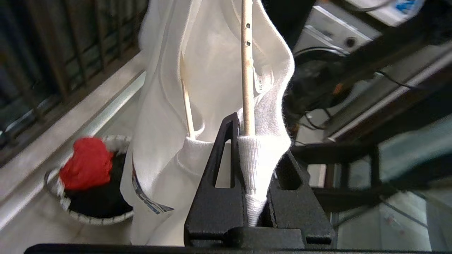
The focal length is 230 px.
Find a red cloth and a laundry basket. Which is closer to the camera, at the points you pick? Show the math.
Red cloth: at (85, 170), depth ≈ 85.6 cm
Laundry basket: at (117, 142), depth ≈ 95.7 cm
Comparison: 85.6 < 95.7
Closer to the camera: red cloth
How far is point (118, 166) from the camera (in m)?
0.944
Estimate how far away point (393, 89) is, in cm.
122.2
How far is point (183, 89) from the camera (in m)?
0.216
